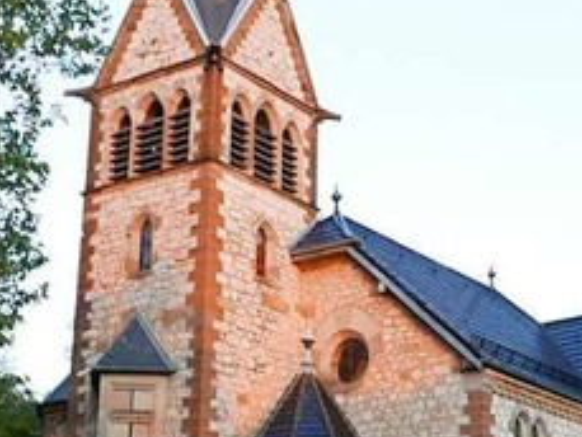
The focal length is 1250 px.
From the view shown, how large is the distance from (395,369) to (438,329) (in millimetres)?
1396

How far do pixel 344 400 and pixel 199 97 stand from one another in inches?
291

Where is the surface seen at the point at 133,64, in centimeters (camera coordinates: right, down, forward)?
(-360, -357, 2977)

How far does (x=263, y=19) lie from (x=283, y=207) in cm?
455

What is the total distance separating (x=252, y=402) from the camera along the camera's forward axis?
26550 mm

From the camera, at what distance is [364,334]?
27647 millimetres

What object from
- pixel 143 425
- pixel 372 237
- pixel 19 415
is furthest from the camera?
pixel 19 415

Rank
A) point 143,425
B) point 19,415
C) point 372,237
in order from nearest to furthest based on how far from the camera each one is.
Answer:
point 143,425
point 372,237
point 19,415

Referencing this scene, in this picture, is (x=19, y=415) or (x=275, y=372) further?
(x=19, y=415)

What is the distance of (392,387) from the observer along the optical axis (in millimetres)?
26701

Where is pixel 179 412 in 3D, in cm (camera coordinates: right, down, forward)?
(-219, 389, 2548)

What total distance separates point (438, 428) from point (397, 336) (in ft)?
7.67

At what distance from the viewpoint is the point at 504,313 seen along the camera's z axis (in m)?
32.6

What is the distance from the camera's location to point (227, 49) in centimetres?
2834

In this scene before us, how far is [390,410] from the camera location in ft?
87.2

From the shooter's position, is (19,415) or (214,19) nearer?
(214,19)

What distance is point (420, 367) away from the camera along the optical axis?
26342 millimetres

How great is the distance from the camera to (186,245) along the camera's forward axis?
26846 mm

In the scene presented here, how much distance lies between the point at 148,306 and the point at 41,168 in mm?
12541

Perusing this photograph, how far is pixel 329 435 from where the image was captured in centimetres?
2559

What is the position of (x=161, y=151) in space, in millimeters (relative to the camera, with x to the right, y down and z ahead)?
(-2839, -1501, 28525)

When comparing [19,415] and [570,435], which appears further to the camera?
[19,415]

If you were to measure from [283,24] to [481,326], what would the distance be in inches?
344
